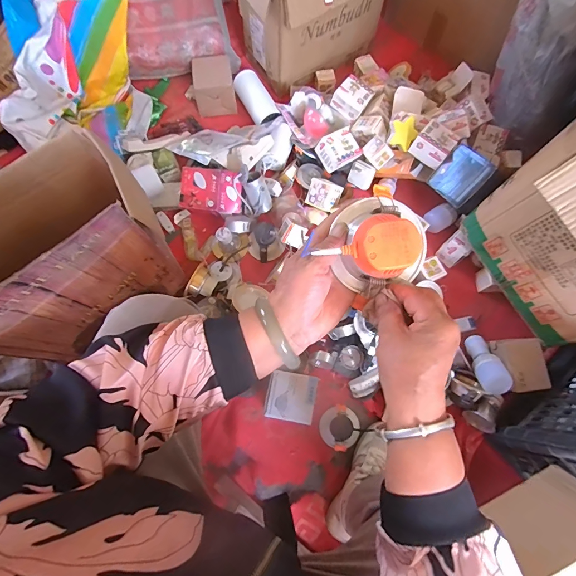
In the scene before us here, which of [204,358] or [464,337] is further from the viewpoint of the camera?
[464,337]

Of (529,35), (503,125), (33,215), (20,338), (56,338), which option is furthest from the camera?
(503,125)

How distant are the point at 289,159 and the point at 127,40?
0.538 meters

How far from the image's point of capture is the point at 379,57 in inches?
49.18

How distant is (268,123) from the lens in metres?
0.960

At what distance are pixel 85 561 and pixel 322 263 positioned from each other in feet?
0.849

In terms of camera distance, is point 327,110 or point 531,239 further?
point 327,110

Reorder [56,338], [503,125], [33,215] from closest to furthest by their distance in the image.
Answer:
[56,338] < [33,215] < [503,125]

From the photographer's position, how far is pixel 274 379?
0.743 metres

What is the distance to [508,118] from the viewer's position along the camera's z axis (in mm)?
956

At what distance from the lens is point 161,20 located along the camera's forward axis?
94.6cm

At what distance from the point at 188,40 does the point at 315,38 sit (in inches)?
13.88

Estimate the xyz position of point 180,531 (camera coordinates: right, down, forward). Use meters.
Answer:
(-0.079, 0.179, 0.257)

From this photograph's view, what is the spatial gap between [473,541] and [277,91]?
112.1cm

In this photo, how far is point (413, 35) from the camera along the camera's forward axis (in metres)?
1.146

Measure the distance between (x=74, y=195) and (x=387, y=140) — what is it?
725mm

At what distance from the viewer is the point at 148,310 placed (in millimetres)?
403

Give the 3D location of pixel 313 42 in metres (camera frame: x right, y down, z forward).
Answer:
(0.071, -0.670, 0.957)

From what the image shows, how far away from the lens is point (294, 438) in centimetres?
78.0

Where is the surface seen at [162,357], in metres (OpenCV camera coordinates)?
(-0.110, 0.061, 0.309)

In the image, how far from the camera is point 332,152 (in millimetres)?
868

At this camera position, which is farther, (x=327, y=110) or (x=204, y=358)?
(x=327, y=110)

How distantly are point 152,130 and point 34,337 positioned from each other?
27.47 inches
